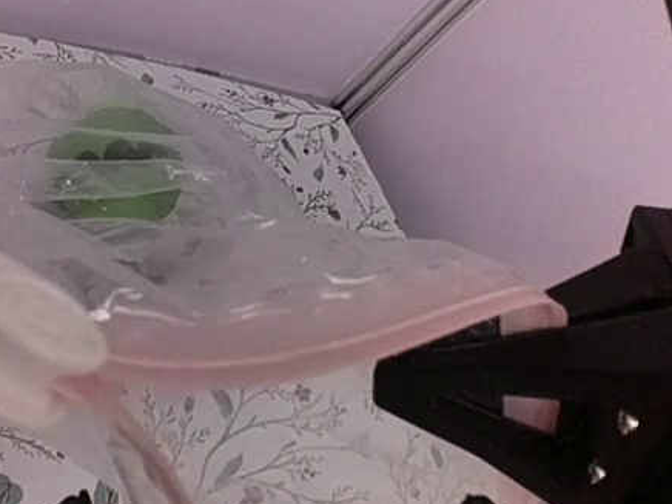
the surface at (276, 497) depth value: 30 centimeters
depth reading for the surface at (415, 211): 64 centimeters
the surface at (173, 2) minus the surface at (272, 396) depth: 9 centimeters
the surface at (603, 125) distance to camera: 49 centimeters
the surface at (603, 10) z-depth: 48 centimeters
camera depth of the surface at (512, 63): 55 centimeters
